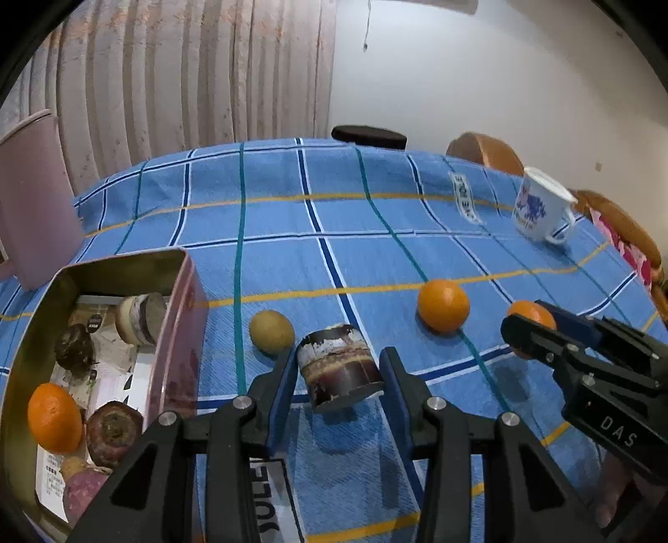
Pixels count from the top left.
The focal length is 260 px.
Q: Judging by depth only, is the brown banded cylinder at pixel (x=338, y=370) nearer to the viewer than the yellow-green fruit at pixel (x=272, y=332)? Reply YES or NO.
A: YES.
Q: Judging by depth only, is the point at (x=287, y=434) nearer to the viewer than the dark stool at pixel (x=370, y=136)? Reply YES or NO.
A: YES.
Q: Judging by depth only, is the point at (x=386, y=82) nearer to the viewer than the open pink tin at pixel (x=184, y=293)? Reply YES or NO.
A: NO.
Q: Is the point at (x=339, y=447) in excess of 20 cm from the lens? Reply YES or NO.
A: NO.
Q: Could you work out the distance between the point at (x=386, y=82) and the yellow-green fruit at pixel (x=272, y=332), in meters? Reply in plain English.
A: The point at (x=386, y=82) and the yellow-green fruit at pixel (x=272, y=332) sit about 2.580 m from each other.
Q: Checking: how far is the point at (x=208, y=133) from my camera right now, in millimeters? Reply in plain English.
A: In camera coordinates, the point at (x=208, y=133) has a depth of 1015 mm.
